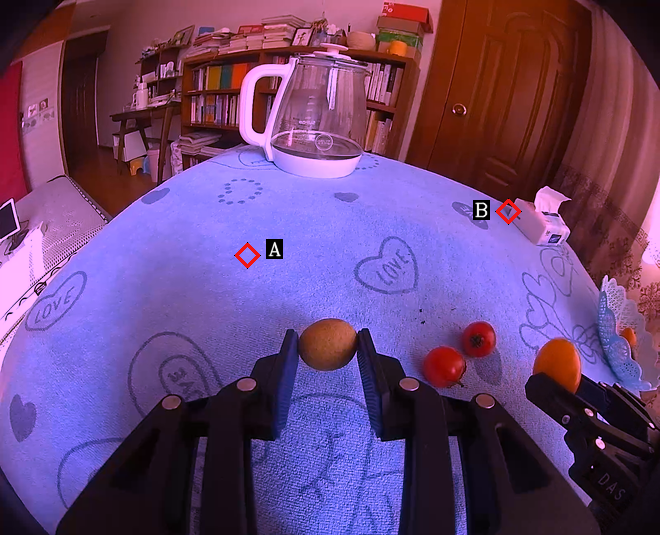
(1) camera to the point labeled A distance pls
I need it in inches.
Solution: 8.1 in.
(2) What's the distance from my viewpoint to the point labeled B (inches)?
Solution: 16.6 in.
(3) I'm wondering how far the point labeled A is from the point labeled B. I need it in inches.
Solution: roughly 20.0 in
